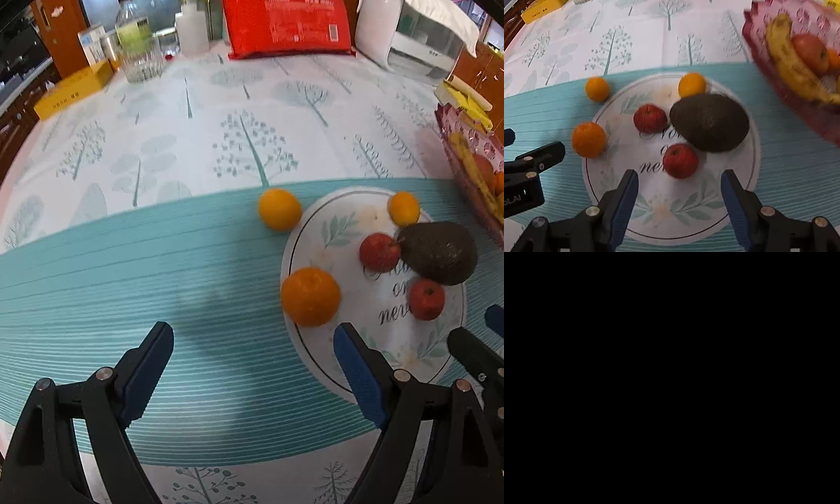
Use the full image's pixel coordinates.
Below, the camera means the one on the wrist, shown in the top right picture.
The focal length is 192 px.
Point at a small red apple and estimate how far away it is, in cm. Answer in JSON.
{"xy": [680, 160], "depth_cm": 16.7}
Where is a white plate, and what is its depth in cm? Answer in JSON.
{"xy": [679, 228], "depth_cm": 16.6}
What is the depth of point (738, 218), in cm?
8.2
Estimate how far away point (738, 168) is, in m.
0.186
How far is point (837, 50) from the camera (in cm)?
22.3
